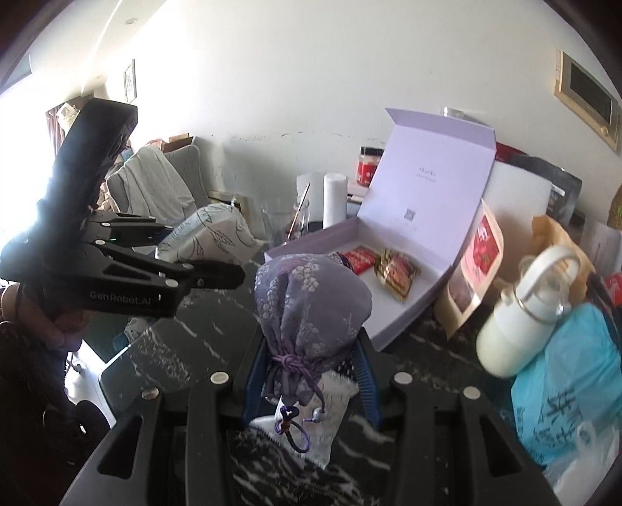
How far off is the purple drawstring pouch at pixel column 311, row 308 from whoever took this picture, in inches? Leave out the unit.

3.8

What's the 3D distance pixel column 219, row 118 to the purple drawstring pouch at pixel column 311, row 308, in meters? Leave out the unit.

1.061

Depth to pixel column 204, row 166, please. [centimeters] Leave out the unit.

104.9

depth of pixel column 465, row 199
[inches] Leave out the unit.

12.7

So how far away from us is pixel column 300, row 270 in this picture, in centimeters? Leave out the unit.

10.7

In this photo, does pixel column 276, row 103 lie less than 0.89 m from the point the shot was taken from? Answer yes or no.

Yes.

